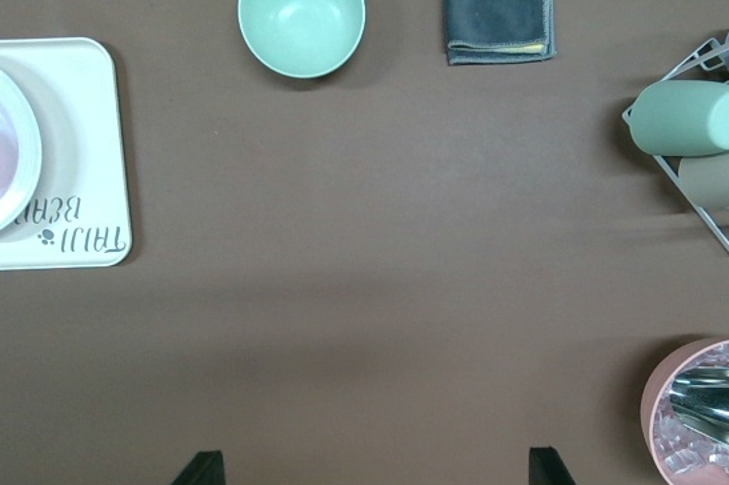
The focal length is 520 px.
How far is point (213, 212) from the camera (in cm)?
62.0
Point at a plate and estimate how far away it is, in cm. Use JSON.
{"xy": [11, 127], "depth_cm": 60.4}
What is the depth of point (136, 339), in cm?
64.0
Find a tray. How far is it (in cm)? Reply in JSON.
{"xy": [72, 225], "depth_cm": 62.2}
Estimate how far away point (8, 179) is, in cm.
61.6
